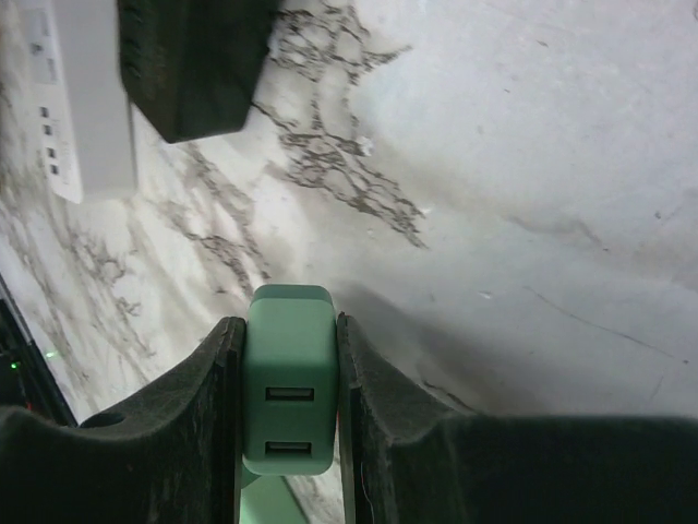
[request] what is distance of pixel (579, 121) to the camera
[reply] 11.6 cm.
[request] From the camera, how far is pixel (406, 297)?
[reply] 15.8 cm.
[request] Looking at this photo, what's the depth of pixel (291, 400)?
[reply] 12.0 cm.
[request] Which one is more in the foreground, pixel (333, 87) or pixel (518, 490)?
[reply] Pixel (518, 490).
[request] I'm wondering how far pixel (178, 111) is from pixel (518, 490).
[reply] 16.6 cm.
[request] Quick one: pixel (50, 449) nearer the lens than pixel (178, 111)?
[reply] Yes.
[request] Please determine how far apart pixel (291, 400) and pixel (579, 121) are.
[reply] 9.7 cm.
